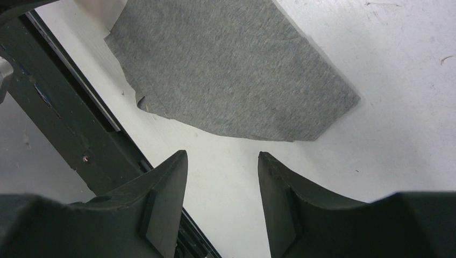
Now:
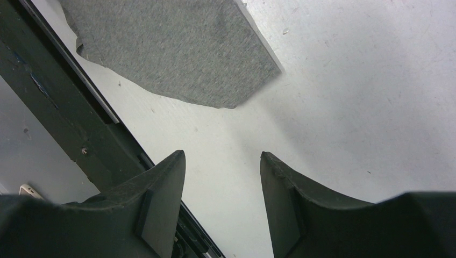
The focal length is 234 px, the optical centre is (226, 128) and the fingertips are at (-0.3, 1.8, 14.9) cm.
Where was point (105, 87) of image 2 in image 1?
[107, 96]
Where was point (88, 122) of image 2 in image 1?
[90, 131]
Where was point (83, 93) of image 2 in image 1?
[86, 103]
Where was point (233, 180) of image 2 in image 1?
[231, 183]
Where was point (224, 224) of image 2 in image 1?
[224, 228]
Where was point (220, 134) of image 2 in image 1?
[219, 139]
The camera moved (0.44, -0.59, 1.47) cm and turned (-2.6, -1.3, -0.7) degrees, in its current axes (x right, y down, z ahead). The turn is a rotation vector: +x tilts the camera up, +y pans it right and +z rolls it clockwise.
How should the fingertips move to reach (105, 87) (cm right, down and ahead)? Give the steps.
Match in image 1: (107, 96)
Lens distortion: small
Without the rotation = (107, 96) rotated by (2.6, 1.3, 0.7) degrees = (113, 84)
Disparity in x = 113 − 105 = 8 px, too small to triangulate
Estimated depth ≈ 28.2 cm
Right of the camera = (x − centre x) × depth ÷ focal length = (105 − 226) × 28.2 ÷ 234 = -14.6 cm
Down from the camera = (y − centre y) × depth ÷ focal length = (87 − 128) × 28.2 ÷ 234 = -4.9 cm
Offset = (right, down, depth) − fingertips = (-14.6, -4.9, 28.2) − (-0.3, 1.8, 14.9) = (-14.3, -6.7, 13.3) cm
Between the fingers? no
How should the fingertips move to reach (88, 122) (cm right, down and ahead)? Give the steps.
Match in image 1: (90, 131)
Lens distortion: small
Without the rotation = (90, 131) rotated by (2.6, 1.3, 0.7) degrees = (97, 119)
Disparity in x = 97 − 88 = 9 px, too small to triangulate
Estimated depth ≈ 32.6 cm
Right of the camera ≈ -19.4 cm
Down from the camera ≈ -0.8 cm
Offset = (right, down, depth) − fingertips = (-19.4, -0.8, 32.6) − (-0.3, 1.8, 14.9) = (-19.1, -2.6, 17.7) cm
Between the fingers? no
